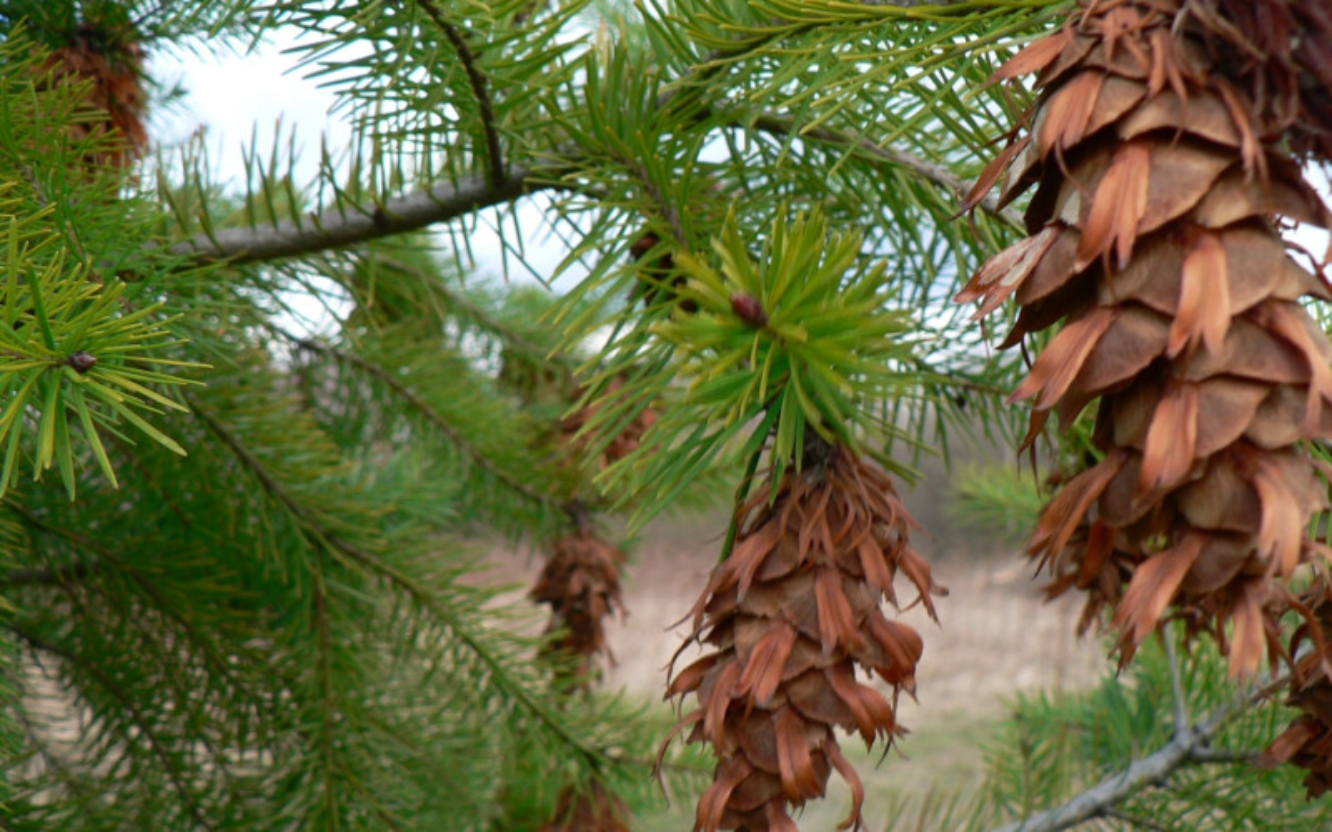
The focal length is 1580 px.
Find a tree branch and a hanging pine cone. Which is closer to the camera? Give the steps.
Tree branch: at (358, 222), depth ~ 48.0 cm
Hanging pine cone: at (580, 598), depth ~ 73.0 cm
Compare the depths: 48.0 < 73.0
Closer to the camera: tree branch
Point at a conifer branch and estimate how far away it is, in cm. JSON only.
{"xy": [395, 581], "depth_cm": 57.5}
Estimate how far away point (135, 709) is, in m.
0.573
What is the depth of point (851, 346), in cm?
36.9
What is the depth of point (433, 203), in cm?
46.9
